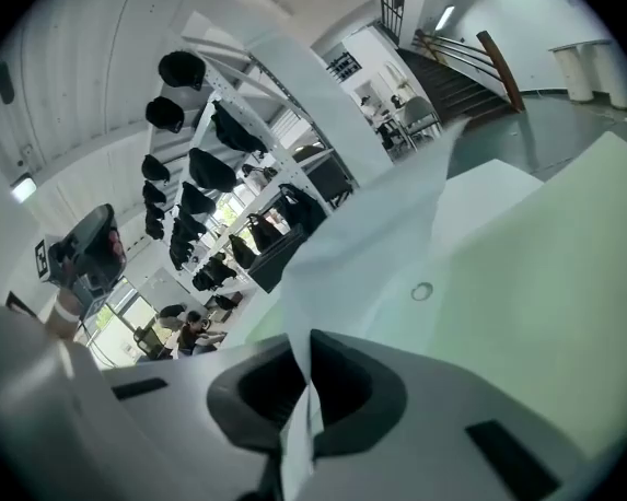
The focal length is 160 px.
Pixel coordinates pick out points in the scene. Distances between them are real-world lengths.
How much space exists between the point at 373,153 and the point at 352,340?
0.937 metres

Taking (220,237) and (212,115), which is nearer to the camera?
(212,115)

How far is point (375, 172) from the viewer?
2.726 ft

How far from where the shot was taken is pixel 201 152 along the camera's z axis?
0.555m

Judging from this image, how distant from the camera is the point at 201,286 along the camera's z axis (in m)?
1.516

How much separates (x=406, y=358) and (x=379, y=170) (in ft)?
3.119

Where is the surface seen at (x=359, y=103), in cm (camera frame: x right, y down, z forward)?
(123.7, -390.6, 343.0)

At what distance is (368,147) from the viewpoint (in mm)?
760

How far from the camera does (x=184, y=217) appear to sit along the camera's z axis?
0.887 meters

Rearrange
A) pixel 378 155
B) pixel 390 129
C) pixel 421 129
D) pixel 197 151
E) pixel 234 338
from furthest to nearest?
pixel 390 129, pixel 421 129, pixel 378 155, pixel 197 151, pixel 234 338

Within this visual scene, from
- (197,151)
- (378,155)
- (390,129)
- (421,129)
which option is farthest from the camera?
(390,129)

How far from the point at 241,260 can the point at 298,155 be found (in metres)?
0.787

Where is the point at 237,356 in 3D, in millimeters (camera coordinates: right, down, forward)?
(-38, 53, 69)

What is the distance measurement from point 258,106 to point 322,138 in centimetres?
41.1

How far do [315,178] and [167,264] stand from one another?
185.40 inches

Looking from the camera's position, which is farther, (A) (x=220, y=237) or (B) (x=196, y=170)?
(A) (x=220, y=237)

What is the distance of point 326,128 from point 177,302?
4962 millimetres

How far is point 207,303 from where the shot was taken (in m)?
3.864

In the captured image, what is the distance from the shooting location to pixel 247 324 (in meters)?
0.427

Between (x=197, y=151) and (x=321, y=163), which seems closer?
(x=197, y=151)

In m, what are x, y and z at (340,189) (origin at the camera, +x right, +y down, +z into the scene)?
(0.203, -0.449, 1.168)

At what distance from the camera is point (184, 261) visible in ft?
4.866

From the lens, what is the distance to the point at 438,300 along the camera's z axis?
0.533 feet
